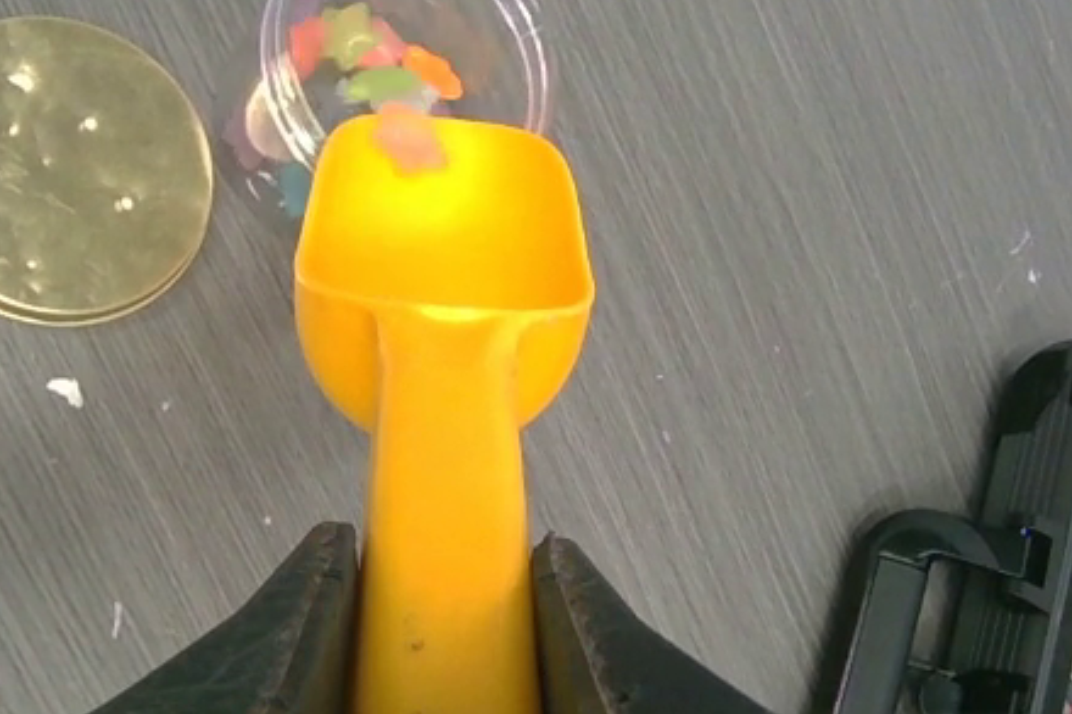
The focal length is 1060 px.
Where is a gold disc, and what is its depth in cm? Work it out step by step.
Position in the image: (52, 169)
Opposite edges: (51, 18), (51, 322)
Size in the image = 322 - 18 = 304 px
True size: about 8.4 cm
Distance = focal length * true size / size in the image = 1060 * 8.4 / 304 = 29.3 cm
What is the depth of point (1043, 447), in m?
0.428
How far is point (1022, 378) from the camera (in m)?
0.452
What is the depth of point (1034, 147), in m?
0.489
